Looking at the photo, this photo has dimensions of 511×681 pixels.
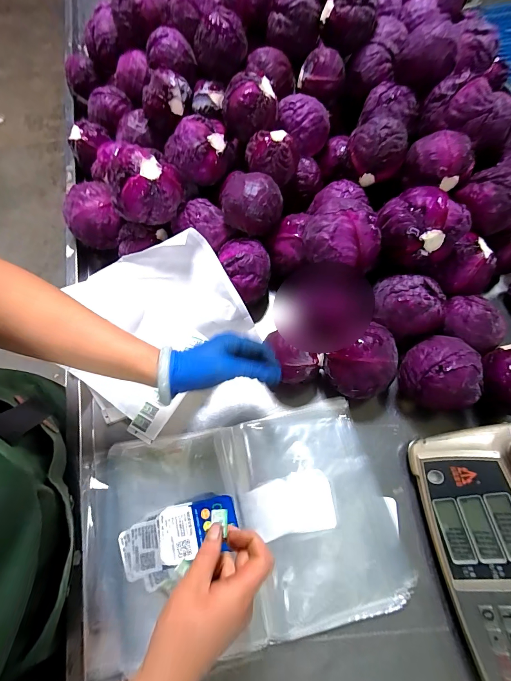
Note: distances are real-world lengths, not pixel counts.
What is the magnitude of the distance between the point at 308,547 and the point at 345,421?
0.176 meters

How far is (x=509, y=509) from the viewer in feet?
1.229

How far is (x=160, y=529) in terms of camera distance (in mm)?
421

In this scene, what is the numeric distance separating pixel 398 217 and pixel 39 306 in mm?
457

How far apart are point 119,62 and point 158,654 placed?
960 mm

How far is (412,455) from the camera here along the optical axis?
44.2 cm

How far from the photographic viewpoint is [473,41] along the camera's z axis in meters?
0.553

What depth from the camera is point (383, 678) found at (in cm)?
36.3

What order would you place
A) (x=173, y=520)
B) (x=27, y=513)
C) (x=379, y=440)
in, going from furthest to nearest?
(x=379, y=440), (x=173, y=520), (x=27, y=513)

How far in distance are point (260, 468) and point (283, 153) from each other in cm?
49.3

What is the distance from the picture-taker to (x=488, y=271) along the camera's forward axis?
0.474 meters

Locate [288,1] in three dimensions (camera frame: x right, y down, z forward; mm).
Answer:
(57, -583, 533)

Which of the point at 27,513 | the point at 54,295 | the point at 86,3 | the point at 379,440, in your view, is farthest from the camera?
the point at 86,3

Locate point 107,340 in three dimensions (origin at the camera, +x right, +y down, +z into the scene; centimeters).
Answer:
(-16.3, 0.0, 34.1)

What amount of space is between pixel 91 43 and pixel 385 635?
3.914 ft

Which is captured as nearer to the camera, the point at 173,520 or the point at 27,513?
the point at 27,513

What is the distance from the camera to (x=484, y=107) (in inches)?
18.63

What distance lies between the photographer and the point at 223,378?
353 millimetres

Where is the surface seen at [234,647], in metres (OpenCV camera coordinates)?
(-0.024, 0.361, 0.364)

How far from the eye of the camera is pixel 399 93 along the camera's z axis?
520 mm

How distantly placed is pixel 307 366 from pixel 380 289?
165 mm

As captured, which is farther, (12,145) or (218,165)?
(12,145)

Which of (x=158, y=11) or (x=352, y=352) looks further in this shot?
(x=158, y=11)
